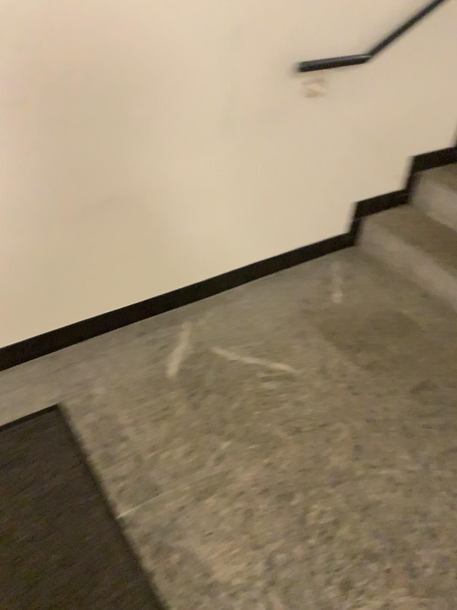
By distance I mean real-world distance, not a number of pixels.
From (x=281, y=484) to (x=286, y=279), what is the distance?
101 cm

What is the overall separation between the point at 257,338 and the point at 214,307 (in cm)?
24

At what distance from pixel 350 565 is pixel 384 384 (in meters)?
0.67

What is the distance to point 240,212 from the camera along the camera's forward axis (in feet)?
6.38

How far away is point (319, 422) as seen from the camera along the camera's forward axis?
1.64 metres

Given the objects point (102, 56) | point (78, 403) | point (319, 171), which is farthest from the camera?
point (319, 171)

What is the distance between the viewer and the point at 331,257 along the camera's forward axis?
2375 millimetres

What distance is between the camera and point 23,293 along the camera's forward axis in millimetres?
1631

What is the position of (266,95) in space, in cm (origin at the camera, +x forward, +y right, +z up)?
(169, 13, 71)

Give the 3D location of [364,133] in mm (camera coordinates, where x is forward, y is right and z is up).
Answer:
(2053, 559, 703)

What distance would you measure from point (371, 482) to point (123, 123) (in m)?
1.28

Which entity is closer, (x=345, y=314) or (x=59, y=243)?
(x=59, y=243)

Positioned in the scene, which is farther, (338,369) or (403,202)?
(403,202)

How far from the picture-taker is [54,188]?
149cm

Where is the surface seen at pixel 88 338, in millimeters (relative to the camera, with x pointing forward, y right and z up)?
(1866, -521, -125)

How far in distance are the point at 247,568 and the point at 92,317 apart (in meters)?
1.00

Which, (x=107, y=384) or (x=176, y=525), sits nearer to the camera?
(x=176, y=525)

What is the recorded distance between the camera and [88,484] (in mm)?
1422

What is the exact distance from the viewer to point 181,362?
1819 millimetres

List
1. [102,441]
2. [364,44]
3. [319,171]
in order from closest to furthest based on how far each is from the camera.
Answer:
[102,441] < [364,44] < [319,171]

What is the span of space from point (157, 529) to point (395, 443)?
2.55 ft

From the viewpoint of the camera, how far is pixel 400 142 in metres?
2.21

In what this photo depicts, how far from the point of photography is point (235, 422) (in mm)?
1625
